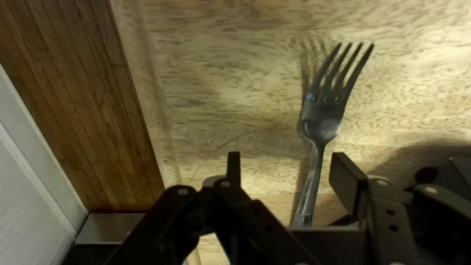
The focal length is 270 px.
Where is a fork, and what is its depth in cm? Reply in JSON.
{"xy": [329, 90], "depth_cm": 15.6}
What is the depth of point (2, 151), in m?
1.135
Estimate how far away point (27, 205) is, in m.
1.268
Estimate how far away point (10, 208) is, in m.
1.176
